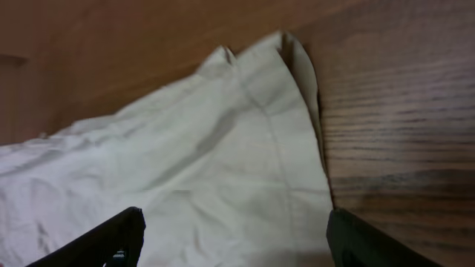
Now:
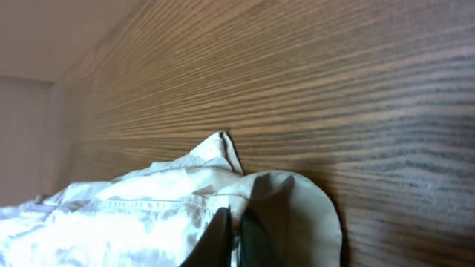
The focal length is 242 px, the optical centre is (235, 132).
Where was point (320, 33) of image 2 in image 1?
out of view
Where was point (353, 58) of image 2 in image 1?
out of view
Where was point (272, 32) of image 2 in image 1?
out of view
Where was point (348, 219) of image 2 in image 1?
[321, 81]
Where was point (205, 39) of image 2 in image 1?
out of view
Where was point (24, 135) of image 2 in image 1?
out of view
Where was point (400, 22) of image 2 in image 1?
out of view
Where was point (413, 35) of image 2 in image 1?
out of view
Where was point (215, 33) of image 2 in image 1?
out of view
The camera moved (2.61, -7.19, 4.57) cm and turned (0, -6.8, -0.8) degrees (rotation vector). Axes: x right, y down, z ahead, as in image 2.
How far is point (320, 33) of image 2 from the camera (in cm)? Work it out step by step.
Match in image 1: out of view, so can't triangulate
Estimated depth: about 12.2 cm
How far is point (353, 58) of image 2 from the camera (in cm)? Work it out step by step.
Match in image 1: out of view, so can't triangulate
Estimated depth: about 11.0 cm
